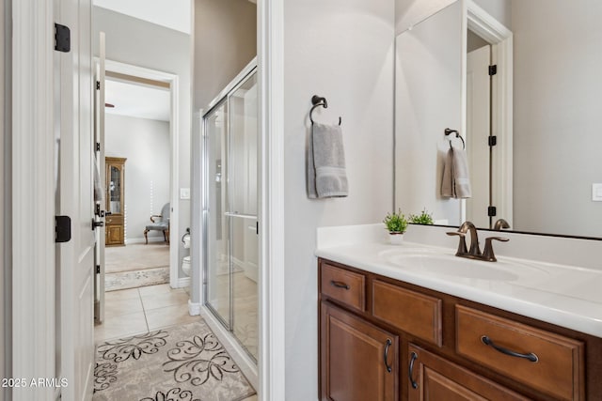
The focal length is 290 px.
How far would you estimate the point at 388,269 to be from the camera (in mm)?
1061

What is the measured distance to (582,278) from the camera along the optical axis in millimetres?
944

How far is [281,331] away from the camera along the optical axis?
53.9 inches

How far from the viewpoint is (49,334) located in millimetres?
875

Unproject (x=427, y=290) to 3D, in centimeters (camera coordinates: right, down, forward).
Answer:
(41, 29, 95)

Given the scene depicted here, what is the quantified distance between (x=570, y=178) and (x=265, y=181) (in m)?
1.19

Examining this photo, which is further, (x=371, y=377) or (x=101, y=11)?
(x=101, y=11)

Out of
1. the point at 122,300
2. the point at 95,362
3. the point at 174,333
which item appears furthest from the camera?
the point at 122,300

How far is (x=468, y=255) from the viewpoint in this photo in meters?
1.25

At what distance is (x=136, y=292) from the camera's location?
335cm

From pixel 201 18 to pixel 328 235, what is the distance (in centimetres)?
236

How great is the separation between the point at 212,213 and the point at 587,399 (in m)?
2.47

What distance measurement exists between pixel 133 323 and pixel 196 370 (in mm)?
1033

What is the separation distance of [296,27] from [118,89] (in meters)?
5.14

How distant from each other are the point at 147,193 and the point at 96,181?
581 cm

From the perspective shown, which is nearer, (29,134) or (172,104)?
(29,134)

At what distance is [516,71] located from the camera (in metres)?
1.24

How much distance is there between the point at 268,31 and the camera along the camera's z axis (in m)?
1.34

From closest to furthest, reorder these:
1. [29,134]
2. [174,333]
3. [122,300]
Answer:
1. [29,134]
2. [174,333]
3. [122,300]

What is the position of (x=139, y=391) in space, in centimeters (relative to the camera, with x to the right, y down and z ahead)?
(-90, 107, 165)

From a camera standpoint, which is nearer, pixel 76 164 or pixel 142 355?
pixel 76 164

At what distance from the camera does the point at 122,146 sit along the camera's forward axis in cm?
682

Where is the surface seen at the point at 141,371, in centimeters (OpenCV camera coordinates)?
(-99, 107, 183)
